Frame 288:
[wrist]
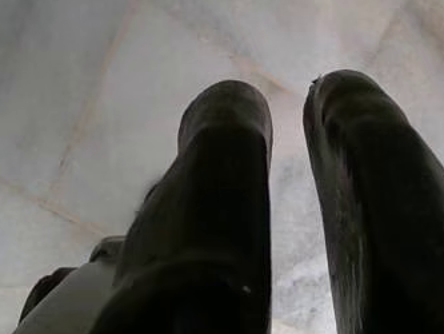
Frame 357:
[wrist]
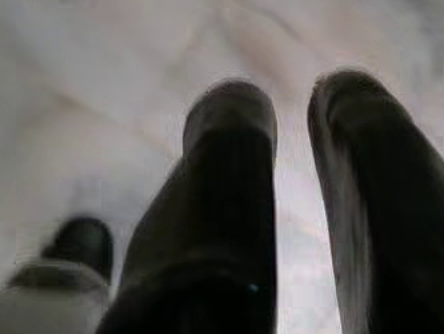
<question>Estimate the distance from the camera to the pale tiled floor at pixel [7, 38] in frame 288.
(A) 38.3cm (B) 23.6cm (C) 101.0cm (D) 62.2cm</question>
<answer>D</answer>
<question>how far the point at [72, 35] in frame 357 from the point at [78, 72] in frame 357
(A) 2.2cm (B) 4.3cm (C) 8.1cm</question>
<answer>B</answer>
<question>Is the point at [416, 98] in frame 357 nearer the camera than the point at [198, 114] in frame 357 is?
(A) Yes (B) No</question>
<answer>B</answer>
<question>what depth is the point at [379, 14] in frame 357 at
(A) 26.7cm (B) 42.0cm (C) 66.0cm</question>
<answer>C</answer>
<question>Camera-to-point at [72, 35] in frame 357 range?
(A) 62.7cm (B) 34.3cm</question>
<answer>A</answer>
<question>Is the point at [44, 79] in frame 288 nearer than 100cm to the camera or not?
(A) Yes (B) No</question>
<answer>A</answer>
